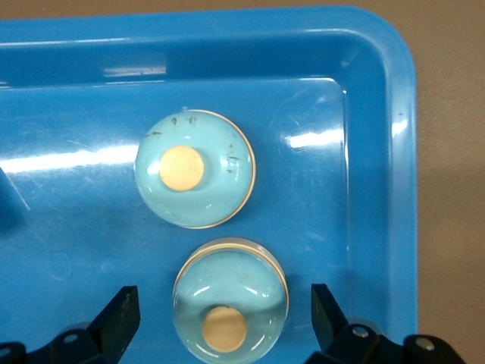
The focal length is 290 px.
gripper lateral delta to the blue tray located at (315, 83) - right: 5 centimetres
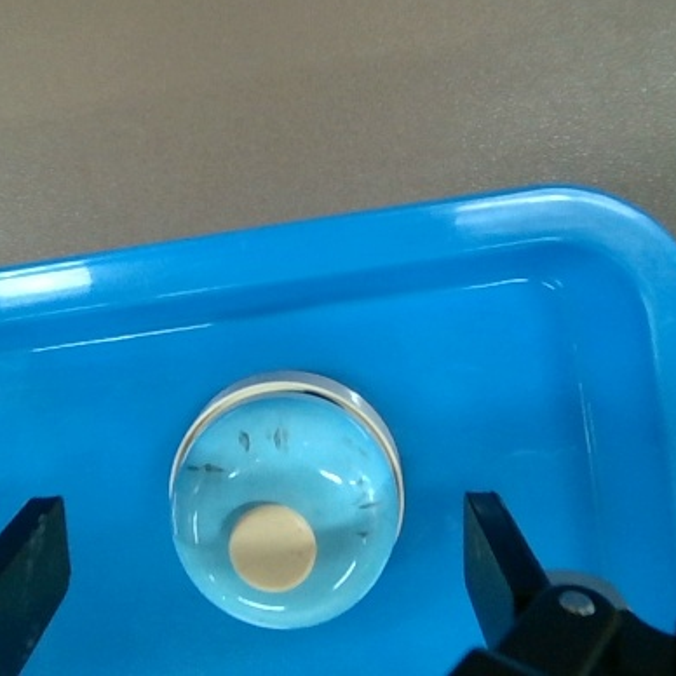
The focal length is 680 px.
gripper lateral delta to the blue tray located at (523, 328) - right: 7 centimetres
